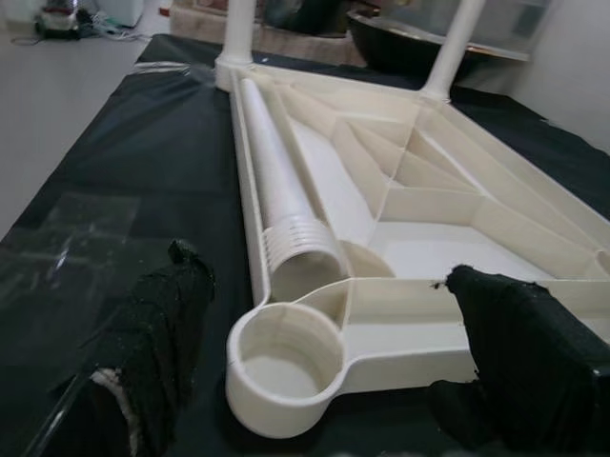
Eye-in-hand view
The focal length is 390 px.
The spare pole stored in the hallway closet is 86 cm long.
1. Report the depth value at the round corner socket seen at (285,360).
~20.1 centimeters
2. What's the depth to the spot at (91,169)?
~32.5 centimeters
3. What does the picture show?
An off-white plastic frame with molded ribs and round sockets lies on a black covering, with a loose tube tucked inside it and two dark gripper fingers in front.
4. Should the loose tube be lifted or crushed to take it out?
Lifted
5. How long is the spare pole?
86 cm
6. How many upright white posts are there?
Two posts
